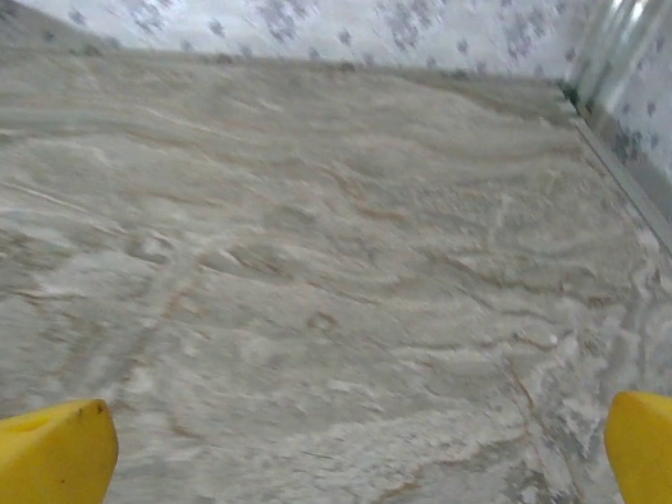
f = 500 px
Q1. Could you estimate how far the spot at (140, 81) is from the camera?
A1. 39.5 centimeters

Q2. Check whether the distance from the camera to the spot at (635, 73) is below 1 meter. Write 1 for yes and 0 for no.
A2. 1

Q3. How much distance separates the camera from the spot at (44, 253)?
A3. 26.9 centimeters

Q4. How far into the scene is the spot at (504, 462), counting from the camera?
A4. 21.7 centimeters

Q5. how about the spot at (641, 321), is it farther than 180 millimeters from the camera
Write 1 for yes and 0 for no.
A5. 1

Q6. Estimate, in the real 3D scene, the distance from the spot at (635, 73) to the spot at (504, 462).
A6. 41.7 centimeters

